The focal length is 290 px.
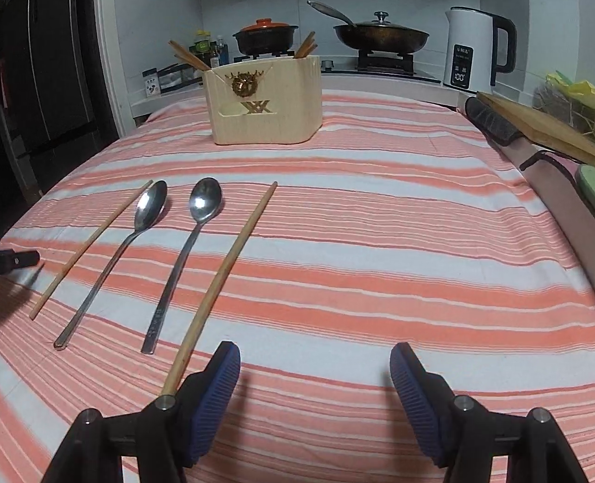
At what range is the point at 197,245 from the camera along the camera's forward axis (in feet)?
0.747

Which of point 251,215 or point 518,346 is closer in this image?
point 518,346

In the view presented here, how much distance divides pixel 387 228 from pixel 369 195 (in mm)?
55

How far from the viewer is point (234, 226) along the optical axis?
0.244 meters

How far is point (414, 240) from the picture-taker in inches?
8.28

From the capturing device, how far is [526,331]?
131 millimetres

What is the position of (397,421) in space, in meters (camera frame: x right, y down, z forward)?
(0.047, 0.085, 0.109)

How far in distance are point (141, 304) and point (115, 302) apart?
28mm

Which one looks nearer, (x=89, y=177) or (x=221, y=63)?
(x=89, y=177)

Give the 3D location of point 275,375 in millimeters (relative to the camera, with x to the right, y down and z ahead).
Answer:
(-12, 70, 136)

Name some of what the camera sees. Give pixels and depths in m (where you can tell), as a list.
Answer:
- broader steel spoon (184, 260): 0.214 m
- slim steel spoon (113, 264): 0.218 m
- thin wooden chopstick (87, 244): 0.250 m
- thicker wooden chopstick (219, 281): 0.192 m
- white electric kettle (476, 49)
- wooden cutting board (550, 128)

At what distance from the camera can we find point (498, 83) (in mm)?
672

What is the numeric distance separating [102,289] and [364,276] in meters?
0.210

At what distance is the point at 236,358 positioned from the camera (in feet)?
0.361

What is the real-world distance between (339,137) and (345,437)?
15.06 inches

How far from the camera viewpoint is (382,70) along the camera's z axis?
2.545ft

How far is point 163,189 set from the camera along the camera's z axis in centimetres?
27.6

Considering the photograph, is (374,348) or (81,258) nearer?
(374,348)
